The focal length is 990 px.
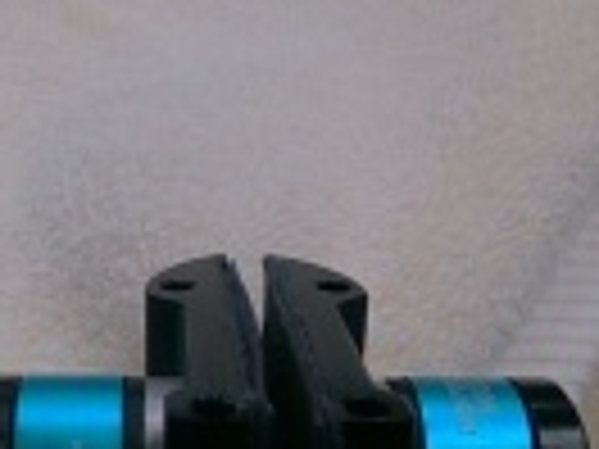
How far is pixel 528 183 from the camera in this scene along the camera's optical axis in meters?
0.22

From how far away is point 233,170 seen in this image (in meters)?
0.21

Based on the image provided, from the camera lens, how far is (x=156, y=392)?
0.09 metres

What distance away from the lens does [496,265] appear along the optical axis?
0.664 feet

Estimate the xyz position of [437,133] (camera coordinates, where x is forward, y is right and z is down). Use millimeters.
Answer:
(226, 29, -20)

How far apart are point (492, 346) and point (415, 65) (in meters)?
0.08

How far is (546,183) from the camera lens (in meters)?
0.22

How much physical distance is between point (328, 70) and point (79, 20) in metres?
0.06

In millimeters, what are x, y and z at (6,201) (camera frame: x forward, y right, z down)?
(206, -63, -5)

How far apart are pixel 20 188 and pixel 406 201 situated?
0.269ft

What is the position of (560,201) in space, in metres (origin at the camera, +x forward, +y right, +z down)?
(0.215, 0.053, -0.004)

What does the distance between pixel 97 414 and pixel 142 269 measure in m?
0.11

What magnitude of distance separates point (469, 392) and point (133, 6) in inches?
7.23

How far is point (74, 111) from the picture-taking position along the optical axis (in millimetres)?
224

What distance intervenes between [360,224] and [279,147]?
28mm

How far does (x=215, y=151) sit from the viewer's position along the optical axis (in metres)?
0.22

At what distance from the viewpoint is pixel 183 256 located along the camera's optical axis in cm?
19.8

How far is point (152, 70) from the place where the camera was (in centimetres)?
23.6
